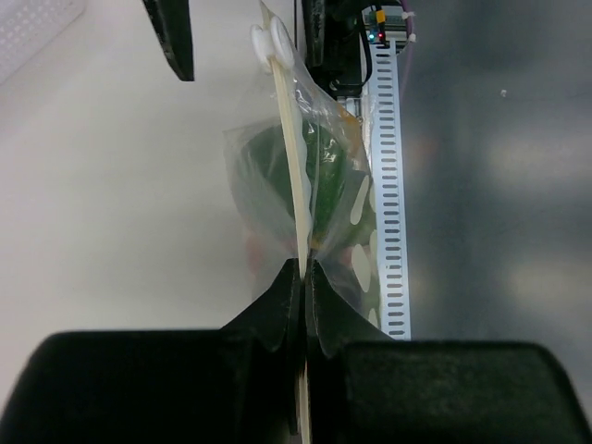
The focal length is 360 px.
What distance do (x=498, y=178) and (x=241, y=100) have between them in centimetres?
33.9

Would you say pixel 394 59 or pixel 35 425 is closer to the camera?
pixel 35 425

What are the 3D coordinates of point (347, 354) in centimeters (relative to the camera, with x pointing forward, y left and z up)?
(3.5, -0.5, -1.3)

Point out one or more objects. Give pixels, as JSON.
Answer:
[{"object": "white zip strip", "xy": [294, 176]}]

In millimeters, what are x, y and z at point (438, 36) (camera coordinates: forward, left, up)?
(476, -184, 248)

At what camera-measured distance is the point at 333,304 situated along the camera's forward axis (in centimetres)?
9.6

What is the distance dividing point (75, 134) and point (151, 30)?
0.16 m

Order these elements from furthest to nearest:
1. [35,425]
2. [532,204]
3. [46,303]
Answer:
[532,204] > [46,303] > [35,425]

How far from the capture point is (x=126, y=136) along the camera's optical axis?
43.7 cm

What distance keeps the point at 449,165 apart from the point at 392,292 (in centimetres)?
17.7

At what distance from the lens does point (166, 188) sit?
433 millimetres

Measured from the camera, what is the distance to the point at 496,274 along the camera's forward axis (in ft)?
1.46

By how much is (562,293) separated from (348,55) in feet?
1.31

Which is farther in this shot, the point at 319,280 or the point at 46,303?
the point at 46,303

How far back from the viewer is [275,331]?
0.08 meters

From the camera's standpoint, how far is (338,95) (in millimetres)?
453

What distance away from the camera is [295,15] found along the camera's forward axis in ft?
1.52

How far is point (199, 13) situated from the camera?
45.9cm
